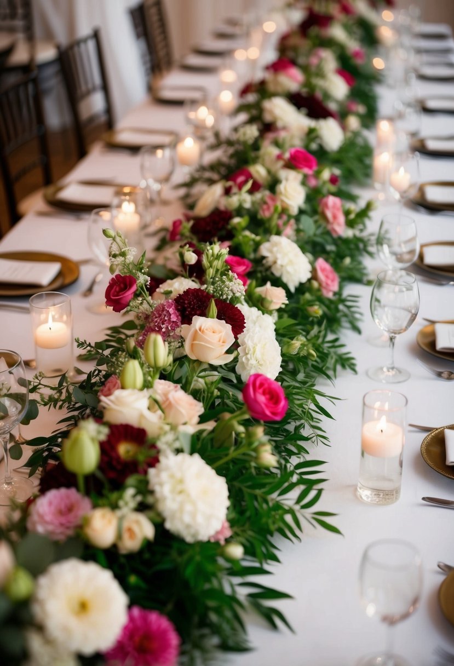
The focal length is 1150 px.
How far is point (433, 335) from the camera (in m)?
1.964
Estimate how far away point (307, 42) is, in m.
3.534
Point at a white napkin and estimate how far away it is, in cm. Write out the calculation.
Location: (87, 194)
Edges: (58, 193), (113, 195)
Size in pixels = √((113 - 58)² + (195 - 193)²) = 55 px
Actual size ≈ 12.7 cm
Distance = focal length · actual size / size in pixels = 1150 · 12.7 / 55 = 265.5 cm
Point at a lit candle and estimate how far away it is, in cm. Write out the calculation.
Location: (382, 438)
Edges: (361, 434), (403, 443)
Size in pixels = √((403 - 361)² + (443 - 434)²) = 43 px
Actual size ≈ 5.5 cm
Distance = focal length · actual size / size in pixels = 1150 · 5.5 / 43 = 147.1 cm
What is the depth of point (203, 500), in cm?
129.8
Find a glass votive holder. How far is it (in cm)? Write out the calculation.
Location: (381, 447)
Edges: (377, 503), (385, 391)
Size in pixels = √((385 - 377)² + (503 - 391)²) = 112 px
Actual size ≈ 14.7 cm
Distance = focal length · actual size / size in pixels = 1150 · 14.7 / 112 = 150.9 cm
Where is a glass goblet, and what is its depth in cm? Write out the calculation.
Location: (394, 315)
Edges: (388, 382), (397, 270)
Size in pixels = √((397 - 388)² + (382 - 270)²) = 112 px
Actual size ≈ 17.0 cm
Distance = focal length · actual size / size in pixels = 1150 · 17.0 / 112 = 174.6 cm
